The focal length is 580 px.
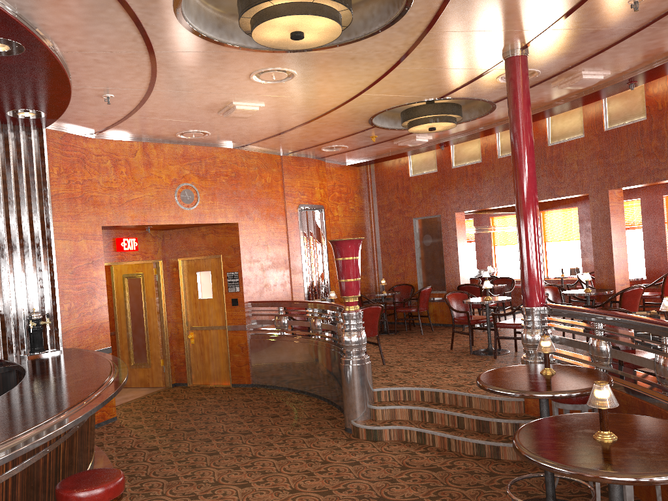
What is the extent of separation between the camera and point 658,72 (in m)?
6.20

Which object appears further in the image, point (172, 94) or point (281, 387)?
point (281, 387)

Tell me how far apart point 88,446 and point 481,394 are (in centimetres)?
352

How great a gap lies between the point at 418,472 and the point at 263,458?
4.94 ft

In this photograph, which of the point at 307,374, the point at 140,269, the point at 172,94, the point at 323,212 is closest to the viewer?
the point at 172,94

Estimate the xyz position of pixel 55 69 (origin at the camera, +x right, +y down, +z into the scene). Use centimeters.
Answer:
(-226, -154, 470)

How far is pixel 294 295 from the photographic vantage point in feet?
31.2

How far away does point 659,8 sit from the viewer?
456 cm

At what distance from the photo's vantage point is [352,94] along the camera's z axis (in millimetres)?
6336

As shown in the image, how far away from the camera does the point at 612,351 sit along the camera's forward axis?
441 cm

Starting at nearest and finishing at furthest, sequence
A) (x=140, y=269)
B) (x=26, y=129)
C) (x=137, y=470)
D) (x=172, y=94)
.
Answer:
(x=137, y=470) < (x=172, y=94) < (x=26, y=129) < (x=140, y=269)

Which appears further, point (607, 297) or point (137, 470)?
point (607, 297)

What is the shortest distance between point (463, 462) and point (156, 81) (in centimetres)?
441

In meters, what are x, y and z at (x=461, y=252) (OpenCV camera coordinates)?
(2.28, -0.10, 10.36)

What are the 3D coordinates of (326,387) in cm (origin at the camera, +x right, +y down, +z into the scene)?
(-10, 163, 735)

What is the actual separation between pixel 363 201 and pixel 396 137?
2.65 meters

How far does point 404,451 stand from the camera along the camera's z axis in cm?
535

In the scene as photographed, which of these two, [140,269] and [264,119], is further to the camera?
[140,269]

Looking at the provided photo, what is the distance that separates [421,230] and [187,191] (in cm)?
472

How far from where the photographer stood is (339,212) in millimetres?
10771

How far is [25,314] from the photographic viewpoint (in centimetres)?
629

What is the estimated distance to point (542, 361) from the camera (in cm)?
523

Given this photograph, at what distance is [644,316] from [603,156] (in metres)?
4.41
